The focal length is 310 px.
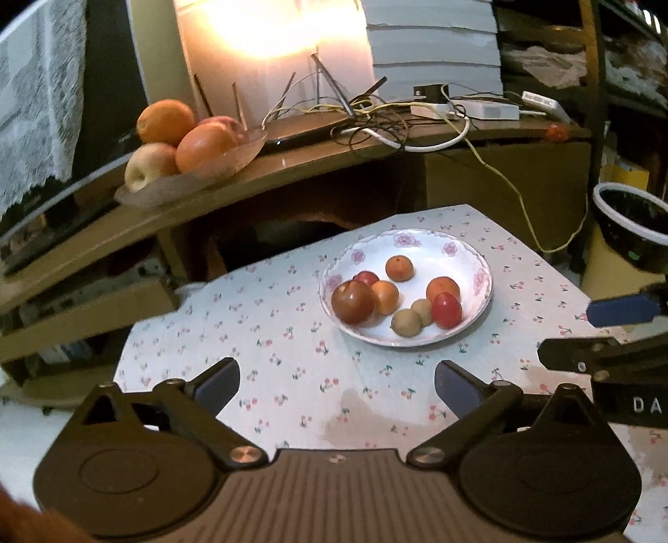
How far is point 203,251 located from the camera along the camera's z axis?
466mm

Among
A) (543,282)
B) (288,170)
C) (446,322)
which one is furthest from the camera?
(288,170)

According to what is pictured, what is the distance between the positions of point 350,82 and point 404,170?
349 mm

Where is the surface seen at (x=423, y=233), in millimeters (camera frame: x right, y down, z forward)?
(107, -68, 368)

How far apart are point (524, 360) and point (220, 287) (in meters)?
0.39

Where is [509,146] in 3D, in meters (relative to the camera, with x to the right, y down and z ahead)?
(0.295, -0.243, 0.430)

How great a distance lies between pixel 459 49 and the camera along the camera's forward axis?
0.58 m

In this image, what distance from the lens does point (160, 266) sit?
41.1 centimetres

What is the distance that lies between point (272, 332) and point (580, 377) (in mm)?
320

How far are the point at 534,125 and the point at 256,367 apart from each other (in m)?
0.64

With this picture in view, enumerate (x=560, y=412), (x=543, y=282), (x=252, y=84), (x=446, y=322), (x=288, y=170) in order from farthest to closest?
1. (x=252, y=84)
2. (x=288, y=170)
3. (x=543, y=282)
4. (x=446, y=322)
5. (x=560, y=412)

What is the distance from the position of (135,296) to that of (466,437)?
0.45 metres

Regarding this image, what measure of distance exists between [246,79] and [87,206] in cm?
49.0

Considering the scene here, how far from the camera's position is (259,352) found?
0.32 m

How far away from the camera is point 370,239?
0.38 meters

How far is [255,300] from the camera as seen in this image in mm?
387

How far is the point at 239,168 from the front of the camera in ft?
1.24

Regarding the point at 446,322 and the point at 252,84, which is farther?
the point at 252,84

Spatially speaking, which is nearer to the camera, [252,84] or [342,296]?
[342,296]

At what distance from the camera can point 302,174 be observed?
38.4 cm

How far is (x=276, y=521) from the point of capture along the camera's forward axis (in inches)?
1.63

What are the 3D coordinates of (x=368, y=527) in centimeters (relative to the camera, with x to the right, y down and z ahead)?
(0.5, 4.0, 4.0)

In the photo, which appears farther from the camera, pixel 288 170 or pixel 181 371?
pixel 288 170
